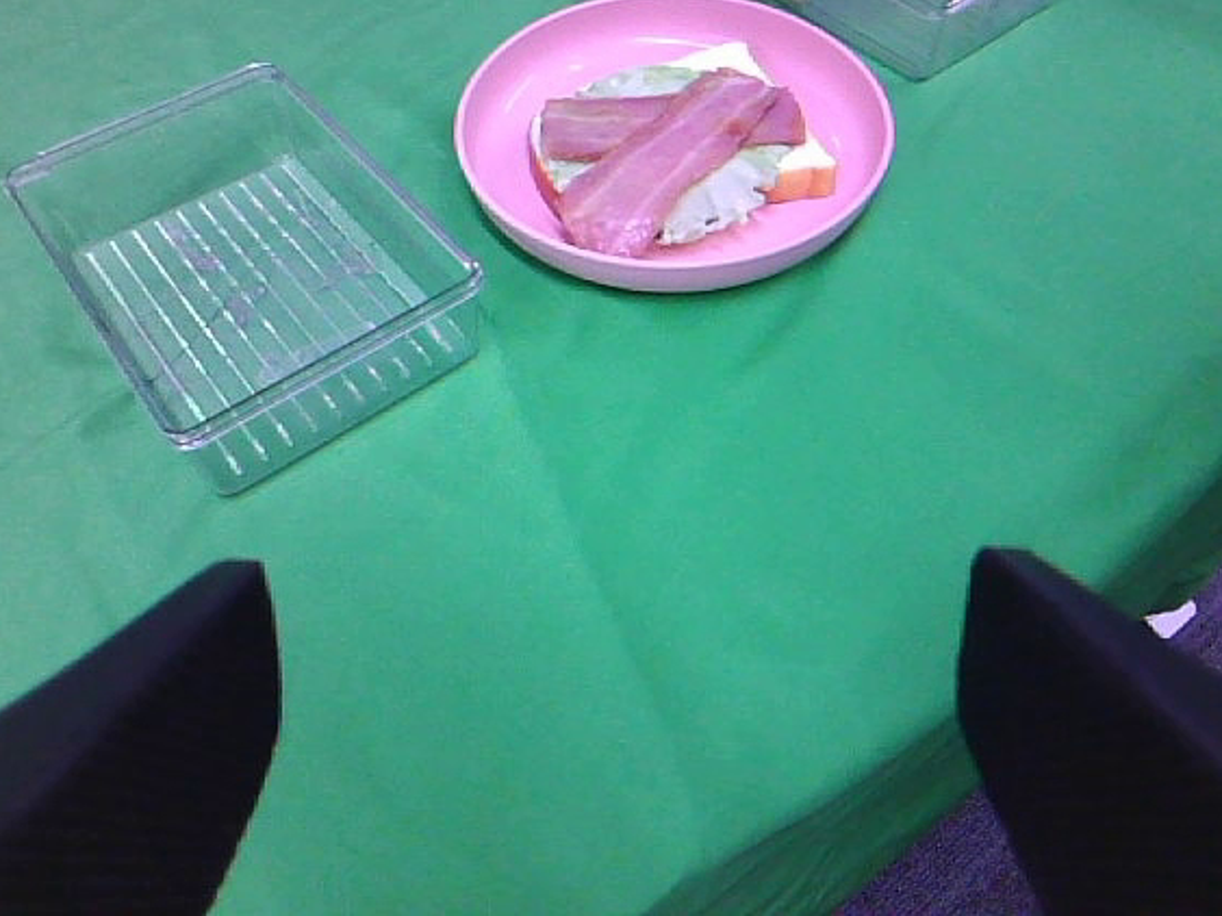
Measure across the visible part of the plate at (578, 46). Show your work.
True size: about 20.7 cm
Edge pixels: (456, 142), (893, 142)
Size in pixels = 893 - 456 = 437 px
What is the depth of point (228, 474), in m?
0.418
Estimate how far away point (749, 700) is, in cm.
36.5
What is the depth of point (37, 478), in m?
0.428
